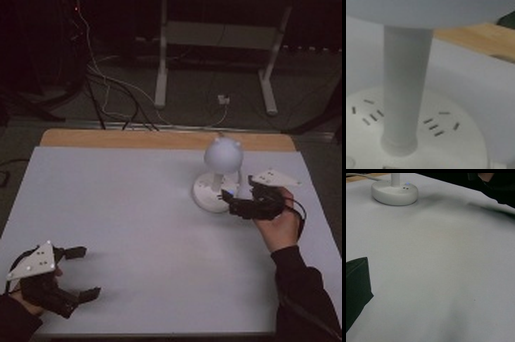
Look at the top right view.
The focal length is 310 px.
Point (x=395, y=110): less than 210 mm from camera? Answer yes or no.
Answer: yes
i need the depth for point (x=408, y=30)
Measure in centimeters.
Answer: 13.5 cm
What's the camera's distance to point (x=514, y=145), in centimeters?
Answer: 25.2 cm
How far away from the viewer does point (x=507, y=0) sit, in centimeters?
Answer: 10.7 cm
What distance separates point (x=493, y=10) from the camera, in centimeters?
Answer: 10.4 cm
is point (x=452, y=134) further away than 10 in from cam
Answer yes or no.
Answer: no
